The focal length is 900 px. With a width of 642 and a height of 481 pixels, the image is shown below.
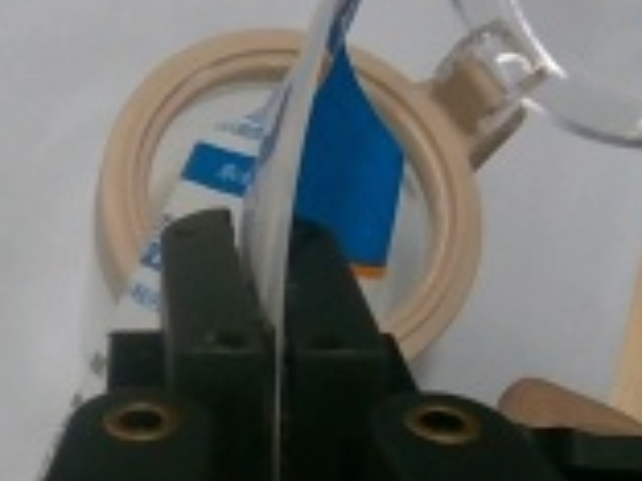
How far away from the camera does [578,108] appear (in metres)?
0.182

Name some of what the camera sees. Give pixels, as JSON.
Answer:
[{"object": "clear wine glass", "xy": [627, 2]}, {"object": "beige tape ring", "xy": [133, 174]}]

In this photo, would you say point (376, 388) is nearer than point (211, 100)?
Yes

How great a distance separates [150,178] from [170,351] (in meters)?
0.098

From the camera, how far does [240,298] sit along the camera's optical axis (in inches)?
3.77

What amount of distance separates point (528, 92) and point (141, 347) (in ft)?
0.378

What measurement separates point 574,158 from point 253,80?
16.5 centimetres

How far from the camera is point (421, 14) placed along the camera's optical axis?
0.334m

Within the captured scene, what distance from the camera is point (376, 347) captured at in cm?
8.7

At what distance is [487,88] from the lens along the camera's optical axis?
0.197 metres

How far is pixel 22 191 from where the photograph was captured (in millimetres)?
264

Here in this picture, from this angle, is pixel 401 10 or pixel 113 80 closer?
pixel 113 80

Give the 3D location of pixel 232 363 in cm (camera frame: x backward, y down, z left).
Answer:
(-8.4, 1.2, 0.9)

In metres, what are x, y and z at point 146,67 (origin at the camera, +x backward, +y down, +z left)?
(-0.292, -0.056, 0.058)

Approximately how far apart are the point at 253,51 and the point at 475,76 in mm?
47

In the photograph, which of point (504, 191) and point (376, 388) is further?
point (504, 191)

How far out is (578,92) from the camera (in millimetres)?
185

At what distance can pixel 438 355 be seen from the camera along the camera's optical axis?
284 mm
